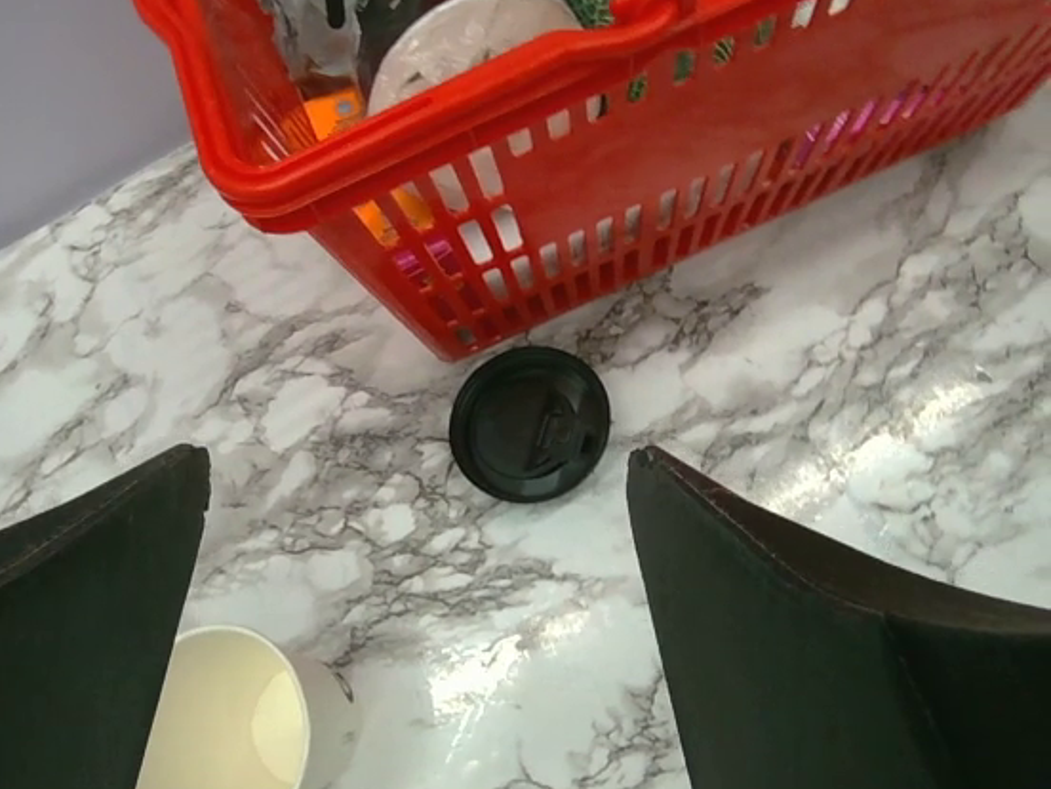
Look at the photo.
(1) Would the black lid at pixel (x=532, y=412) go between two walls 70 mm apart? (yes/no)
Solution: No
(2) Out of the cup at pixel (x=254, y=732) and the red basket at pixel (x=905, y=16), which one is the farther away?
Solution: The cup
